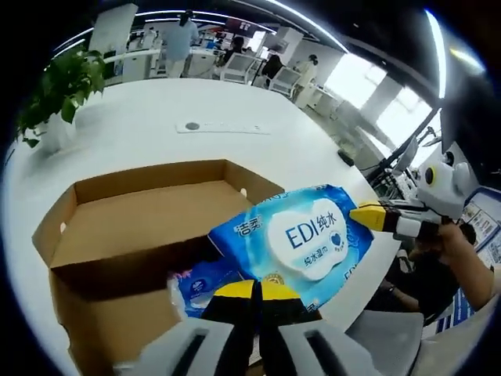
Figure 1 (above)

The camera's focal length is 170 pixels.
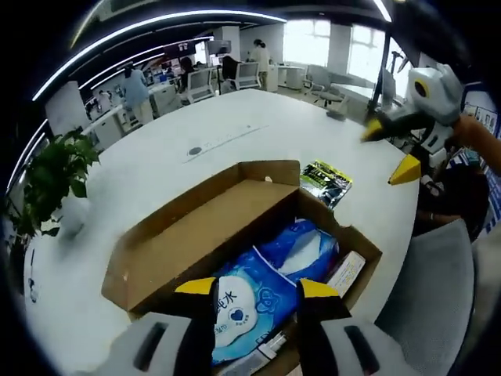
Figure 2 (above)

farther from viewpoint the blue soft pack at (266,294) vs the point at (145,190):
The point at (145,190).
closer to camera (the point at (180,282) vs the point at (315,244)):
The point at (180,282).
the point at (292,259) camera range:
204 mm.
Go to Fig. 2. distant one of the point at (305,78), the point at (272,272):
The point at (305,78).
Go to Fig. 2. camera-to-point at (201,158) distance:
431 mm.
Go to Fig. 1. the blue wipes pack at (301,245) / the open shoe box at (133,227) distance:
177 mm.
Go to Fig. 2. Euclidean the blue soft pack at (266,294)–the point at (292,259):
56 mm.
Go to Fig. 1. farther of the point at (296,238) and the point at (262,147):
The point at (262,147).
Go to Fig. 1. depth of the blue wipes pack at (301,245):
132 mm.
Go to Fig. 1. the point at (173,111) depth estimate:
409 mm.
